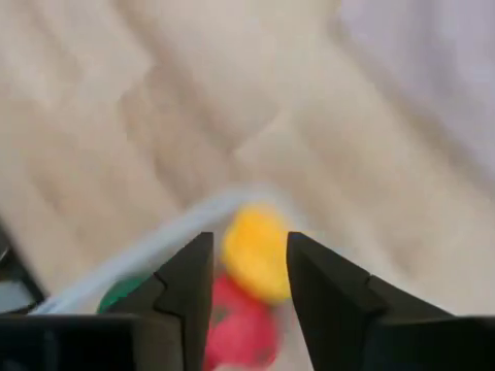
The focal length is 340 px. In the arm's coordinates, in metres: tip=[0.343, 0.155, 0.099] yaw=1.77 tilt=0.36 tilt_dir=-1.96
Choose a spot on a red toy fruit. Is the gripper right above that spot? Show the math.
Red toy fruit: pixel (242, 340)
Where the gripper would land: (292, 190)
Error right in the image ≈ -0.021 m
Error up in the image ≈ -0.082 m
Image right, in the arm's axes = (cos(yaw), sin(yaw)) = (cos(1.77), sin(1.77)) = (-0.198, 0.980)
Image up, in the arm's axes = (-sin(yaw), cos(yaw)) = (-0.980, -0.198)
Move = error right * image right + error up * image up = -0.021 * (-0.198, 0.980) + (-0.082) * (-0.980, -0.198) = (0.085, -0.004) m
Target = tip + move = (0.343, 0.155) + (0.085, -0.004) = (0.428, 0.151) m
Distance to move = sqrt(0.085^2 + (-0.004)^2) = 0.085 m
Lined up (within 0.02 m)? 0.085 >= 0.02, so no
